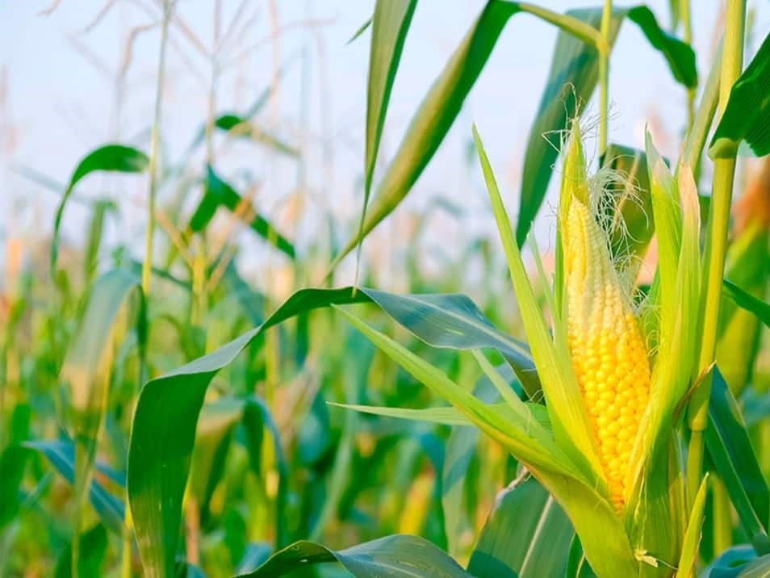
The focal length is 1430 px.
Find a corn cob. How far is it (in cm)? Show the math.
Position in the image: (604, 345)
Edges: (579, 198), (619, 512)
Size in pixels = sqrt((619 - 579)^2 + (512 - 198)^2) = 317 px
Real size ≈ 18.2 cm
Distance = focal length * real size / size in pixels = 1430 * 18.2 / 317 = 82.1 cm
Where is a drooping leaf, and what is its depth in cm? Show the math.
Position in the image: (736, 462)
Edges: (713, 368), (765, 552)
Size in pixels = sqrt((765 - 713)^2 + (552 - 368)^2) = 191 px
Real size ≈ 13.0 cm
Distance = focal length * real size / size in pixels = 1430 * 13.0 / 191 = 97.3 cm
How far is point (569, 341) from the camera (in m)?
0.83
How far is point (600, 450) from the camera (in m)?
0.82
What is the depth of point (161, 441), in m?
0.92
